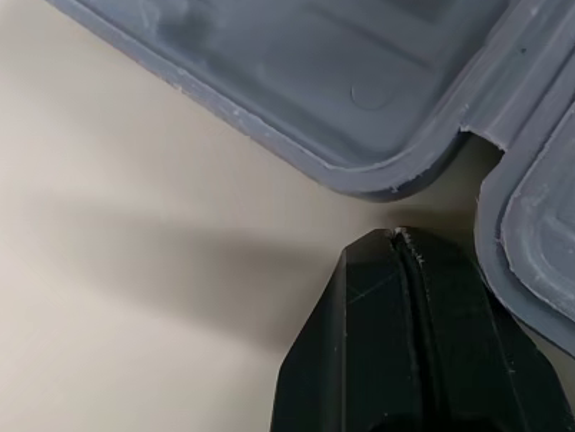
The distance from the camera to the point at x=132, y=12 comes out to 5 inches.
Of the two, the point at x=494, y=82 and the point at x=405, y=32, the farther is the point at x=405, y=32.
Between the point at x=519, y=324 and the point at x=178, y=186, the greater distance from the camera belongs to the point at x=178, y=186.
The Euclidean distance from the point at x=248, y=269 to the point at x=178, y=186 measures 1 inch.
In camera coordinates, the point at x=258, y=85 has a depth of 4 inches.
